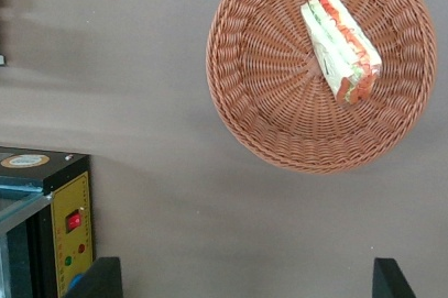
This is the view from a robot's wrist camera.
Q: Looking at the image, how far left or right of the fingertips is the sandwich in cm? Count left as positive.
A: -8.2
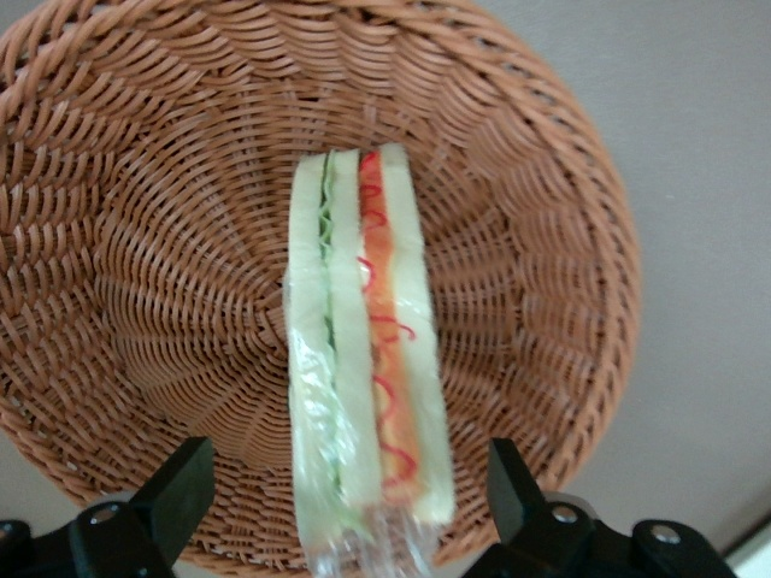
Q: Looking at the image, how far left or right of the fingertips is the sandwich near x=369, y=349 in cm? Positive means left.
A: -0.6
